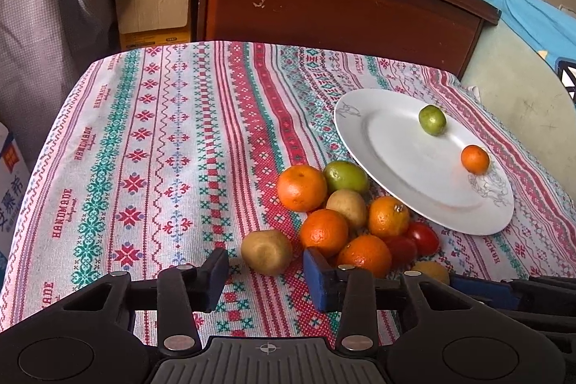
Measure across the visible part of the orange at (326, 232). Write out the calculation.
Actual size ≈ 2.7 cm
Endpoints: (304, 222), (347, 241)
Size in the image = √((347 - 304)² + (241 - 222)²) = 47 px
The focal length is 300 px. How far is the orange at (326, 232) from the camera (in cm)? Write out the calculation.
Distance = focal length · actual size / size in the image = 300 · 2.7 / 47 = 17.2 cm
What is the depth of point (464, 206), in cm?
22.2
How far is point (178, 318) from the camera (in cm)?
7.0
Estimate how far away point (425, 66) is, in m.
0.426
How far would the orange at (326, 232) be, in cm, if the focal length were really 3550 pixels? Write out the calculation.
Distance = focal length · actual size / size in the image = 3550 · 2.7 / 47 = 203.9 cm
